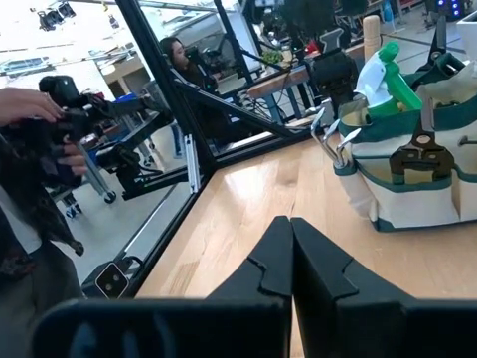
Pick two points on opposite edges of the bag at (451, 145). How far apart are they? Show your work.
Real span ~ 13.8 cm
Opposite edges: (436, 82), (469, 221)
Apparent span = sqrt((469 - 436)**2 + (221 - 82)**2) = 143 px
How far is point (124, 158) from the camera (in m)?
0.863
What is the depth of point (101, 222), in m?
3.618
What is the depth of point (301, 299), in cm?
8.7
